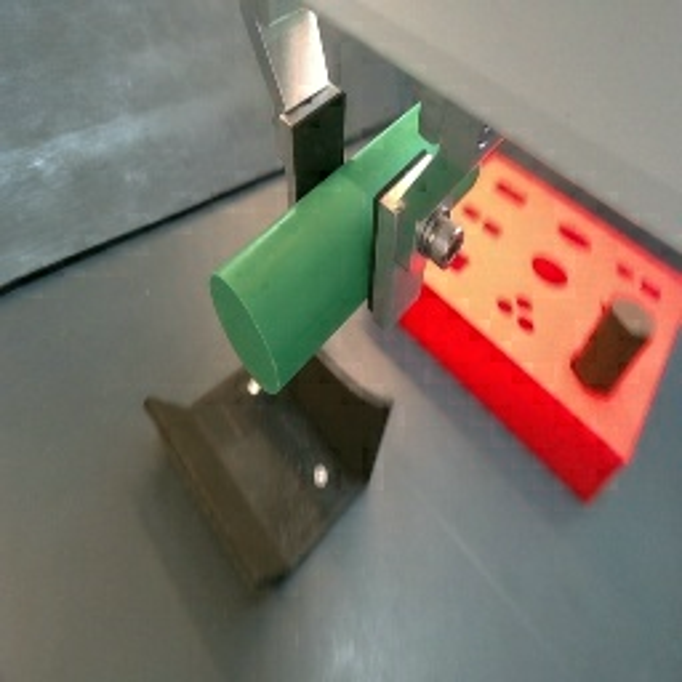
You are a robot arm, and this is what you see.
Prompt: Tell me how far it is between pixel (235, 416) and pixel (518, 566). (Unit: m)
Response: 0.216 m

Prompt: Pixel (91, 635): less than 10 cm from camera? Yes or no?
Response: no

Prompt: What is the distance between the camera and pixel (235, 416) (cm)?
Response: 31.0 cm

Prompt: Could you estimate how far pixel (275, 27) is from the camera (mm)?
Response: 124 mm

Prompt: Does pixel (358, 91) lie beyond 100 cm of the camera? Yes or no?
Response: no

